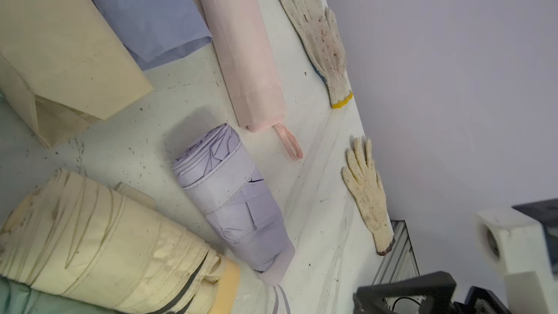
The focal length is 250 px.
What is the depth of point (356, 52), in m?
0.535
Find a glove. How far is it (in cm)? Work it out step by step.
Pixel: (362, 179)
Endpoints: (353, 145), (382, 255)
Span in pixels = sqrt((382 - 353)^2 + (255 - 145)^2) = 114 px
Physical span: about 21.1 cm
Depth = focal length * physical span / span in pixels = 250 * 21.1 / 114 = 46.3 cm
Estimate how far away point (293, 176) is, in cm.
34.3
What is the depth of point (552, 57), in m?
0.383
